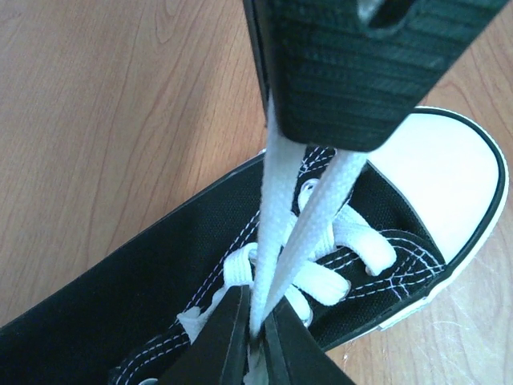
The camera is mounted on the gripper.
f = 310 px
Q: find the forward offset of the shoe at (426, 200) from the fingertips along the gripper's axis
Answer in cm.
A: Still 2.9 cm.
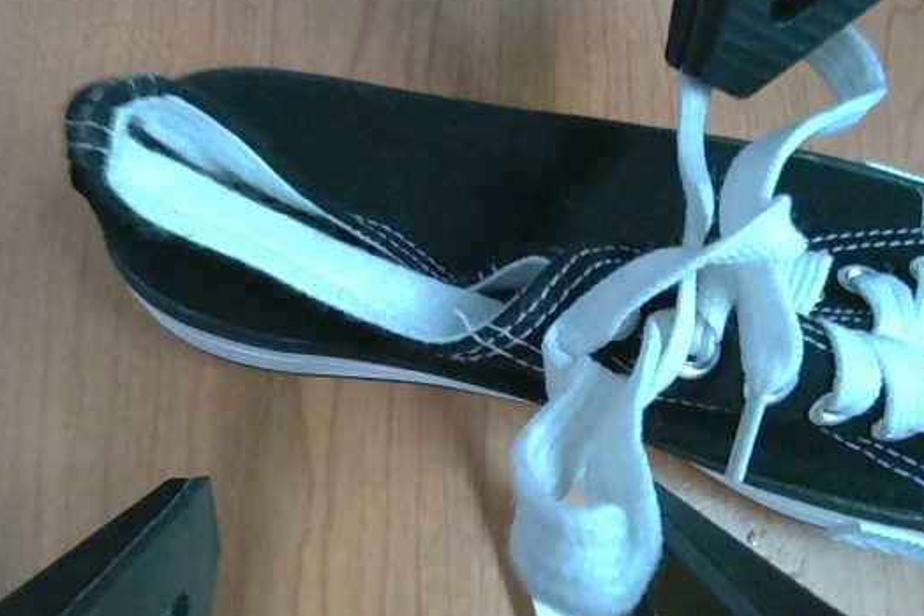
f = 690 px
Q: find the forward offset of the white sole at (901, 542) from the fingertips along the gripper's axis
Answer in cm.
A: Still 4.1 cm.
